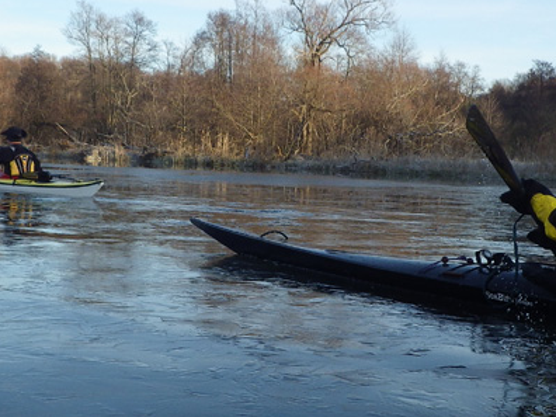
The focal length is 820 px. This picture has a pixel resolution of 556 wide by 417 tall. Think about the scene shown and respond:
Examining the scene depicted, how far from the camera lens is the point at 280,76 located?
108 feet

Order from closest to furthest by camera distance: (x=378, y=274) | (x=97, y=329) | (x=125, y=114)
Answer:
(x=97, y=329), (x=378, y=274), (x=125, y=114)

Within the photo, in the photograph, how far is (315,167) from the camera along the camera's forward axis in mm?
30117

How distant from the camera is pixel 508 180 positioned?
15.3 ft

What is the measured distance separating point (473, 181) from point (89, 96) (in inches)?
1052

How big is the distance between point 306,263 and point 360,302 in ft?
3.60

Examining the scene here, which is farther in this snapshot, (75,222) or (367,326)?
(75,222)

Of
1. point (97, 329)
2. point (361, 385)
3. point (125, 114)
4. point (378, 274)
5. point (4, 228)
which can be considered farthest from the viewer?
point (125, 114)

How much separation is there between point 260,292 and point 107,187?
1196 centimetres

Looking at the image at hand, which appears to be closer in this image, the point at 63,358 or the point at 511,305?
the point at 63,358

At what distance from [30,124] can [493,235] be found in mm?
36833

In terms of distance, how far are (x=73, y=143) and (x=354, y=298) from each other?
3637cm

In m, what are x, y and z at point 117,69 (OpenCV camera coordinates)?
(-8.47, -7.38, 44.41)

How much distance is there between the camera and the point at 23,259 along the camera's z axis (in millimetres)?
6943

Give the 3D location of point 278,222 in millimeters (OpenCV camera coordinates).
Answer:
(14, 182, 10668)

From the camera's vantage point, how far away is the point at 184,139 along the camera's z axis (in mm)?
34530

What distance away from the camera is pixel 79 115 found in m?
43.6

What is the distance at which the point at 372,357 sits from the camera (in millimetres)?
4115

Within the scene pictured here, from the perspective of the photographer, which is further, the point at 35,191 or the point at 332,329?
the point at 35,191

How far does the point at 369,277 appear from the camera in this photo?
5.91 m

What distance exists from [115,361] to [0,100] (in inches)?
1394

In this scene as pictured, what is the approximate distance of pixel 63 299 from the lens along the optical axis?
5.32 metres

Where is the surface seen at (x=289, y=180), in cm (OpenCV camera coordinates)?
(33, -77, 2250)
